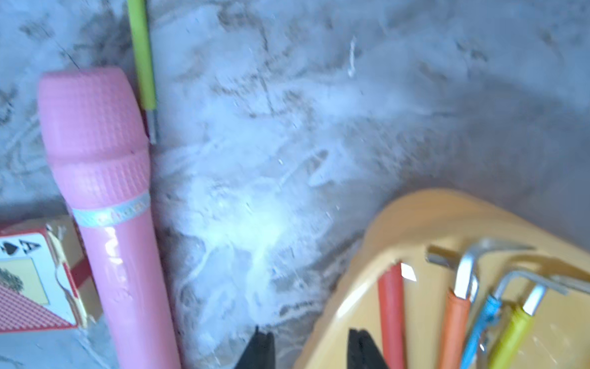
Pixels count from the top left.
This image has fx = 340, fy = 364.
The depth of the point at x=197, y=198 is 205 mm.
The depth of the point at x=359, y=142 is 178 mm.
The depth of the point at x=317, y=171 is 188 mm.
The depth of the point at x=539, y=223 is 176 mm.
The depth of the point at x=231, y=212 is 205 mm.
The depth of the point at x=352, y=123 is 176 mm.
